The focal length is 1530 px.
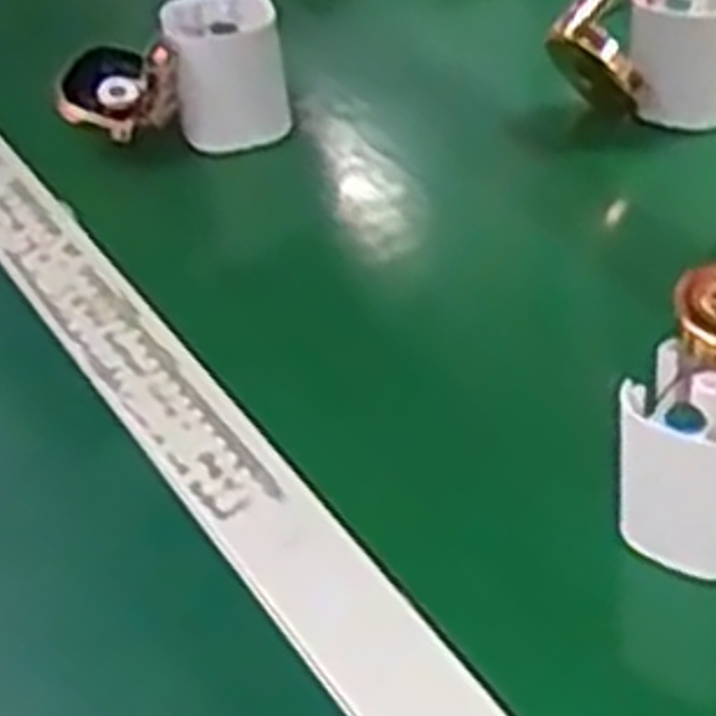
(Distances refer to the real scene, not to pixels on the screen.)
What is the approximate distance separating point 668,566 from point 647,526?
0.055 ft

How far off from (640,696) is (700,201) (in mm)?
331

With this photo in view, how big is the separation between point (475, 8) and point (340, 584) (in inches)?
23.24

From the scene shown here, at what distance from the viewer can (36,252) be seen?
71.4 centimetres

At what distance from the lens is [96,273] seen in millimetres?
703

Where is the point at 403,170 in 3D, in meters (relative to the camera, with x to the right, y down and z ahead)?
(0.031, -0.124, 1.029)

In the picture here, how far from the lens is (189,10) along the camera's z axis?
0.78 m

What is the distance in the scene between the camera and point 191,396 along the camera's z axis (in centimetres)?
61.3

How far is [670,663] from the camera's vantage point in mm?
545

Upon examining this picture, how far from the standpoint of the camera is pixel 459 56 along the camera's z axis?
3.388 feet

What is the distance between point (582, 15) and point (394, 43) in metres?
0.27

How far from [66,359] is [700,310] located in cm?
27.1

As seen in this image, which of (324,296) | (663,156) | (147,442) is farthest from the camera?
(324,296)

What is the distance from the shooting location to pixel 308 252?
86.7 cm

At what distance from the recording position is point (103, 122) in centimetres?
76.4

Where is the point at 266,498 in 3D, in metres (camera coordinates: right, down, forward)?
(-0.034, 0.052, 0.570)

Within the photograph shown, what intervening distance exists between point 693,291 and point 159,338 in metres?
0.24

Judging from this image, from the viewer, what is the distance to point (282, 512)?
0.56 meters

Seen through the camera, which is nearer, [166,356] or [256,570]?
[256,570]

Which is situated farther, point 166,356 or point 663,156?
point 663,156

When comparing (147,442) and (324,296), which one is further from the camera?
(324,296)

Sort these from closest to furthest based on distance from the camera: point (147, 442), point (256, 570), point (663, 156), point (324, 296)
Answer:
point (256, 570) < point (147, 442) < point (663, 156) < point (324, 296)

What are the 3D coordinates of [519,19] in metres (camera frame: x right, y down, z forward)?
(0.109, -0.227, 1.043)
